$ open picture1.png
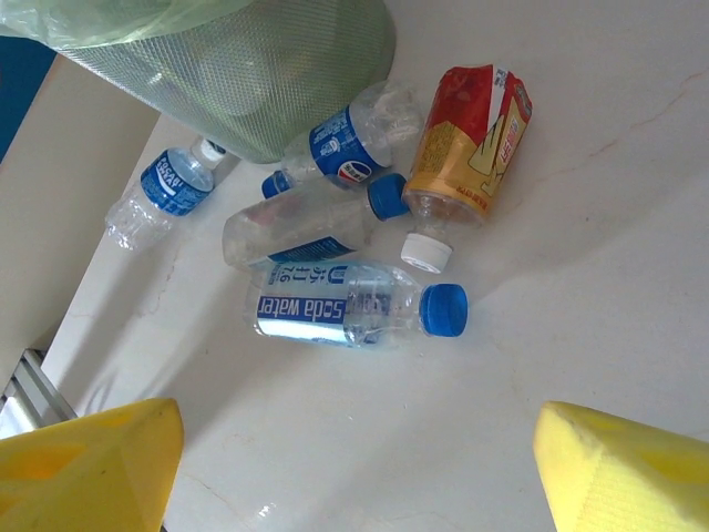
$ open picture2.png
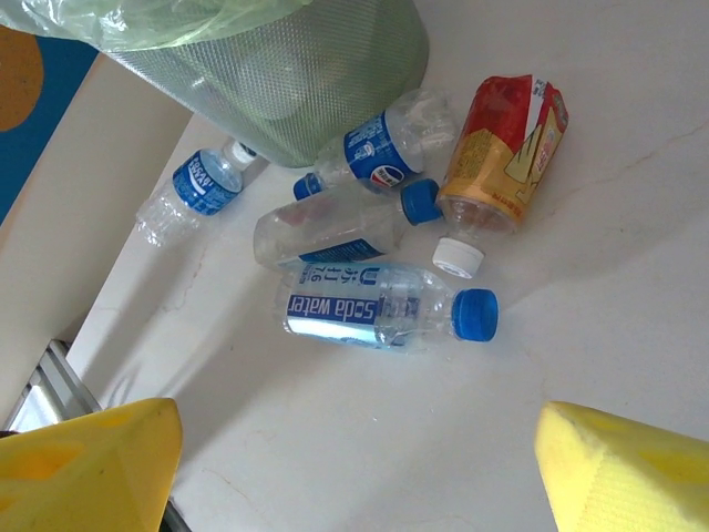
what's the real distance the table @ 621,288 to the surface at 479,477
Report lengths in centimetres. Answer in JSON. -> {"estimate_cm": 14.2}
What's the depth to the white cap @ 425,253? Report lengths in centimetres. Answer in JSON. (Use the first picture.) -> {"estimate_cm": 27.7}
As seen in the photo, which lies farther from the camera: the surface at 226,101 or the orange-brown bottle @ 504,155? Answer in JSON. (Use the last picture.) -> {"estimate": "surface at 226,101"}
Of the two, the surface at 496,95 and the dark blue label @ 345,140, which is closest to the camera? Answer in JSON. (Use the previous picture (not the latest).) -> {"estimate": "surface at 496,95"}
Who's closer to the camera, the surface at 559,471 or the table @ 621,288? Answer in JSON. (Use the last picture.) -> {"estimate": "surface at 559,471"}
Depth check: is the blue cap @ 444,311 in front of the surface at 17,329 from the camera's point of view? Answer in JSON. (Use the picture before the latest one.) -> {"estimate": true}
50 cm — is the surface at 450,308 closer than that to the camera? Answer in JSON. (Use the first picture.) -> {"estimate": true}
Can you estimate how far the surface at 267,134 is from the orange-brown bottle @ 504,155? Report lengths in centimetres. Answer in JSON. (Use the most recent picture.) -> {"estimate_cm": 20.6}
